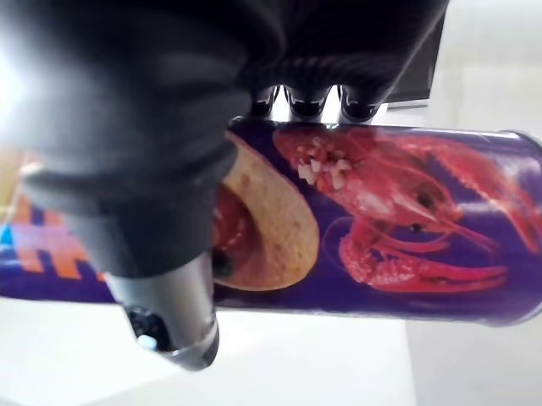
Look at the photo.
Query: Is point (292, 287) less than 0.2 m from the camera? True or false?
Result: True.
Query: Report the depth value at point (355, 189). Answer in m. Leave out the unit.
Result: 0.083
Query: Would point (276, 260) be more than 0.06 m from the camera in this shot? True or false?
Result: True.
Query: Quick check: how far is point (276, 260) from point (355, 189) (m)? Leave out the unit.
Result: 0.035
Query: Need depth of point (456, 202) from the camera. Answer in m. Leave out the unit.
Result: 0.082
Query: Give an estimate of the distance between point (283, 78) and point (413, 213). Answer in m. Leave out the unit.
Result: 0.058
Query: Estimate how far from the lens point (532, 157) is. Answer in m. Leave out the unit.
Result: 0.085
